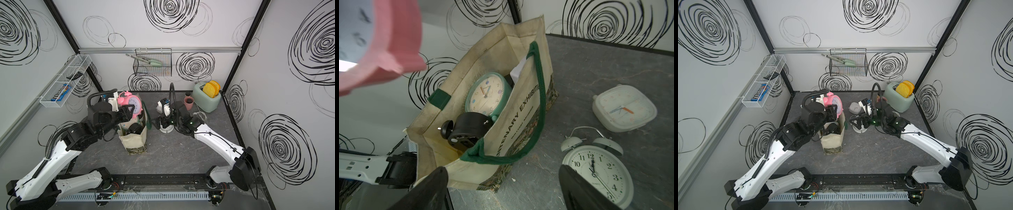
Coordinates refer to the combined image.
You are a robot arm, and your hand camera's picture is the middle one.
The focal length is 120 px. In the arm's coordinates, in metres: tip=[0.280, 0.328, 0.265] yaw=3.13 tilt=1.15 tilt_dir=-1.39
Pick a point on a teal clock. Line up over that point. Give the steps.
Teal clock: pixel (487, 92)
Spot straight below the gripper: (545, 190)
Error right in the picture ≈ -0.078 m
Error up in the picture ≈ 0.178 m
Picture right, in the arm's axes = (cos(yaw), sin(yaw)) = (cos(3.13), sin(3.13)) = (-1.000, 0.012)
Picture up, in the arm's axes = (-sin(yaw), cos(yaw)) = (-0.012, -1.000)
Move = error right × picture right + error up × picture up = -0.078 × (-1.000, 0.012) + 0.178 × (-0.012, -1.000) = (0.076, -0.179) m
Goal = tip + move = (0.280, 0.328) + (0.076, -0.179) = (0.356, 0.149) m
Distance to move = √(0.076² + (-0.179)²) = 0.194 m
Lined up before the move (within 0.02 m)? 0.194 ≥ 0.02, so no
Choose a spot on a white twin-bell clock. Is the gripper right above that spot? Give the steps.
White twin-bell clock: pixel (598, 170)
Spot straight below the gripper: (545, 190)
Error right in the picture ≈ 0.112 m
Error up in the picture ≈ 0.026 m
Picture right, in the arm's axes = (cos(yaw), sin(yaw)) = (cos(3.13), sin(3.13)) = (-1.000, 0.012)
Picture up, in the arm's axes = (-sin(yaw), cos(yaw)) = (-0.012, -1.000)
Move = error right × picture right + error up × picture up = 0.112 × (-1.000, 0.012) + 0.026 × (-0.012, -1.000) = (-0.112, -0.025) m
Goal = tip + move = (0.280, 0.328) + (-0.112, -0.025) = (0.168, 0.303) m
Distance to move = √((-0.112)² + (-0.025)²) = 0.115 m
Lined up (within 0.02 m)? 0.115 ≥ 0.02, so no
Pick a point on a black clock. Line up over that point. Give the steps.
Black clock: pixel (469, 131)
Spot straight below the gripper: (545, 190)
Error right in the picture ≈ -0.090 m
Error up in the picture ≈ 0.074 m
Picture right, in the arm's axes = (cos(yaw), sin(yaw)) = (cos(3.13), sin(3.13)) = (-1.000, 0.012)
Picture up, in the arm's axes = (-sin(yaw), cos(yaw)) = (-0.012, -1.000)
Move = error right × picture right + error up × picture up = -0.090 × (-1.000, 0.012) + 0.074 × (-0.012, -1.000) = (0.089, -0.075) m
Goal = tip + move = (0.280, 0.328) + (0.089, -0.075) = (0.369, 0.253) m
Distance to move = √(0.089² + (-0.075)²) = 0.116 m
Lined up before the move (within 0.02 m)? 0.116 ≥ 0.02, so no
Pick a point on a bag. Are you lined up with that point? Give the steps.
Bag: pixel (520, 101)
Spot straight below the gripper: (545, 190)
Error right in the picture ≈ 0.006 m (measured parallel to the ground, though from here the point appears left of the landing spot)
Error up in the picture ≈ 0.108 m
Picture right, in the arm's axes = (cos(yaw), sin(yaw)) = (cos(3.13), sin(3.13)) = (-1.000, 0.012)
Picture up, in the arm's axes = (-sin(yaw), cos(yaw)) = (-0.012, -1.000)
Move = error right × picture right + error up × picture up = 0.006 × (-1.000, 0.012) + 0.108 × (-0.012, -1.000) = (-0.007, -0.108) m
Goal = tip + move = (0.280, 0.328) + (-0.007, -0.108) = (0.273, 0.220) m
Distance to move = √((-0.007)² + (-0.108)²) = 0.108 m
Lined up (within 0.02 m)? 0.108 ≥ 0.02, so no
